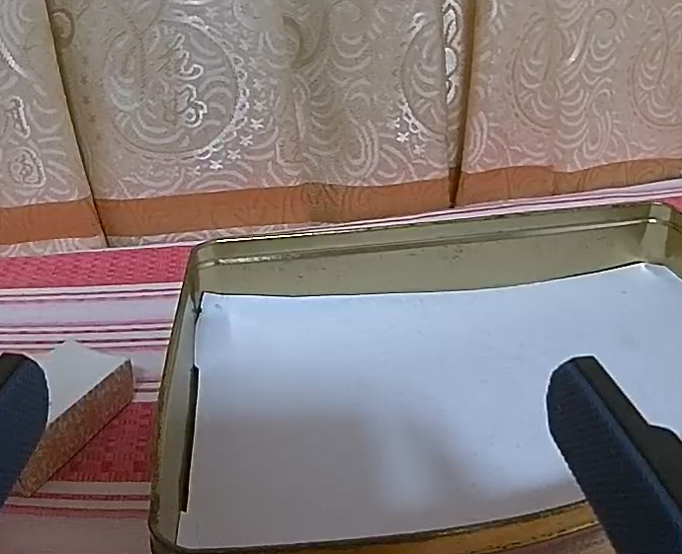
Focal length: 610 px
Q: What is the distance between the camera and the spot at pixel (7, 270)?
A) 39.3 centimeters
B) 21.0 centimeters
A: A
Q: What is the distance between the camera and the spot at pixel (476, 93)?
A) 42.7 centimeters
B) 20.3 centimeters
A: A
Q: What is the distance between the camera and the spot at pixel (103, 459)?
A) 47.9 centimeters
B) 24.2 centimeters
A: B
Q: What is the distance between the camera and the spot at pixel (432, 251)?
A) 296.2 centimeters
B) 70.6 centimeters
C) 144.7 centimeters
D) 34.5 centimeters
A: D
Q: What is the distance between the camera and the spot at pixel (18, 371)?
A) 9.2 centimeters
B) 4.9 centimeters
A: A
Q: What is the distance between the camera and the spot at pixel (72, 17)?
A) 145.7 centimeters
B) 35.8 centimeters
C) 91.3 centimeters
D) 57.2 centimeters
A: B
